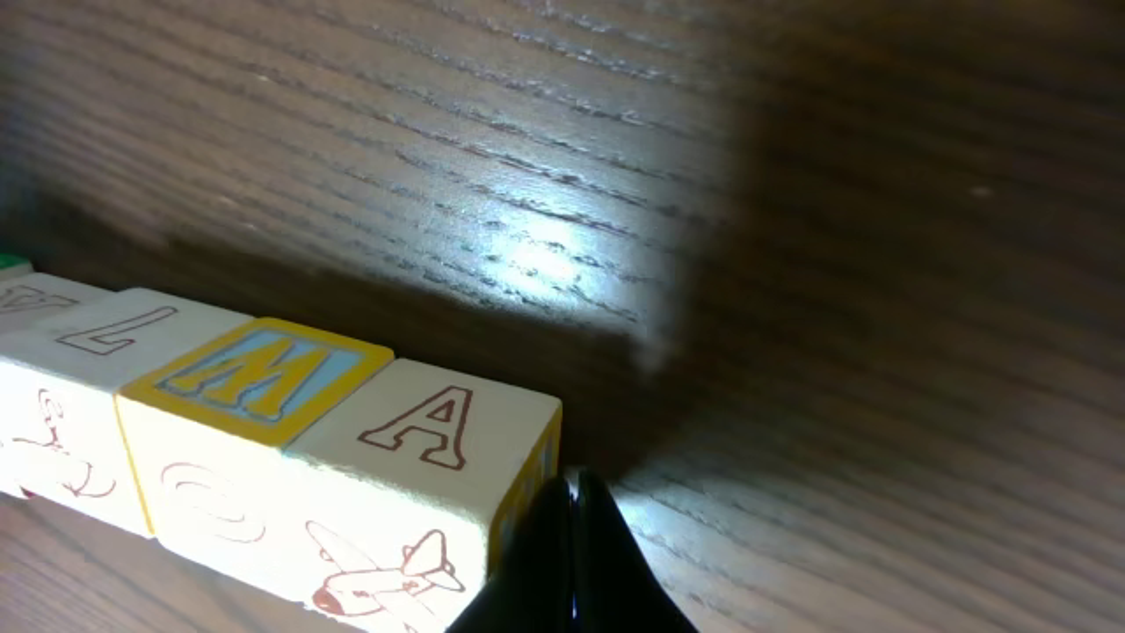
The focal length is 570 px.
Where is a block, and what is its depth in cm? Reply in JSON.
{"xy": [95, 345], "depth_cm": 9.6}
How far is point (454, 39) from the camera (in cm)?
7.6
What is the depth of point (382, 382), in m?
0.09
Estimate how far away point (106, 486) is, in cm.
9.5
